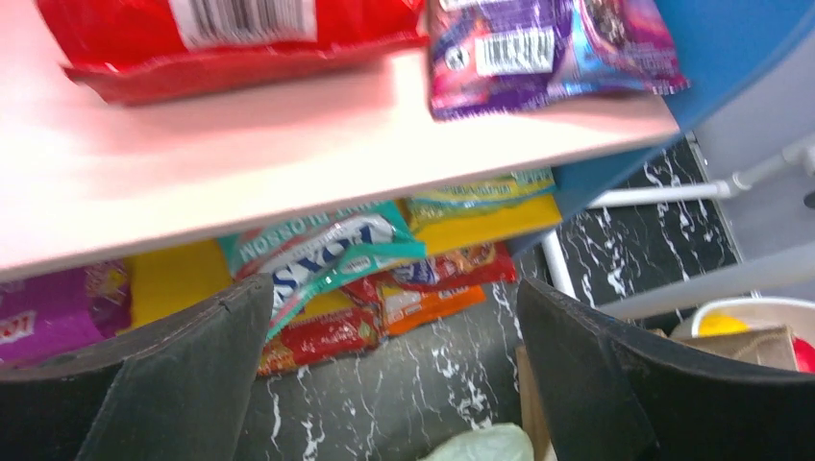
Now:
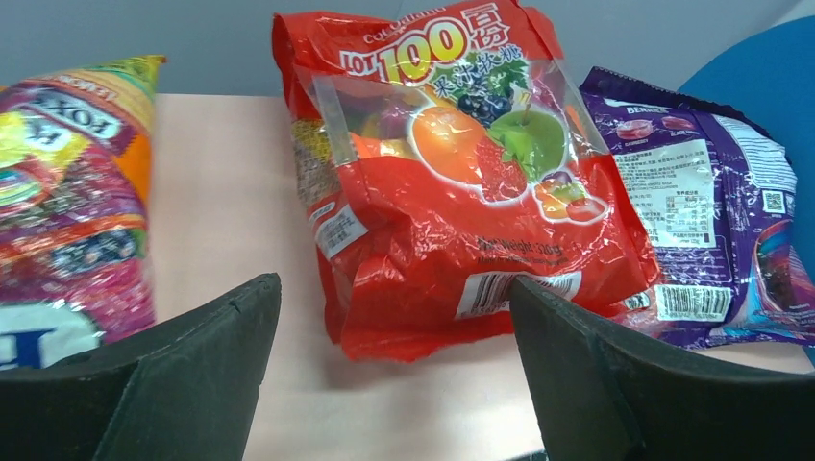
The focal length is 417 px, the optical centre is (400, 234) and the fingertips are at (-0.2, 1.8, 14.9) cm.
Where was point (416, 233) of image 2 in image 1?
out of view
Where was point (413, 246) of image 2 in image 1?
out of view
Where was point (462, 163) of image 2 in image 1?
out of view
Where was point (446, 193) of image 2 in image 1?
out of view
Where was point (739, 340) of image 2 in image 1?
[582, 95]
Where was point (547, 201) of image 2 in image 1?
out of view
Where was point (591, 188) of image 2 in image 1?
out of view
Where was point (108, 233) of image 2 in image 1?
out of view
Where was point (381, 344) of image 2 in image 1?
[119, 76]
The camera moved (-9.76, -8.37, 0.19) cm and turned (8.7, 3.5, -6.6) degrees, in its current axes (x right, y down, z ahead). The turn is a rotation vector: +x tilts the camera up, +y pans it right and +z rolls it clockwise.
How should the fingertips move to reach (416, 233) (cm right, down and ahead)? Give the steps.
Same point in image 1: out of view, so can't triangulate
Depth ≈ 13.2 cm
Right of the camera = (x - centre x) * depth / focal length = (416 - 400) * 13.2 / 417 = 0.5 cm
Down from the camera = (y - centre y) * depth / focal length = (233 - 234) * 13.2 / 417 = 0.0 cm
From the fingertips = (right, down, depth) - fingertips = (0.5, 0.0, 13.2) - (-0.2, 1.8, 14.9) = (0.7, -1.8, -1.7) cm
Is that point where the fingertips would close? no
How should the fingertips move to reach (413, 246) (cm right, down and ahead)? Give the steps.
Same point in image 1: out of view, so can't triangulate
Depth ≈ 13.1 cm
Right of the camera = (x - centre x) * depth / focal length = (413 - 400) * 13.1 / 417 = 0.4 cm
Down from the camera = (y - centre y) * depth / focal length = (246 - 234) * 13.1 / 417 = 0.4 cm
From the fingertips = (right, down, depth) - fingertips = (0.4, 0.4, 13.1) - (-0.2, 1.8, 14.9) = (0.6, -1.4, -1.8) cm
Is that point where the fingertips would close? no
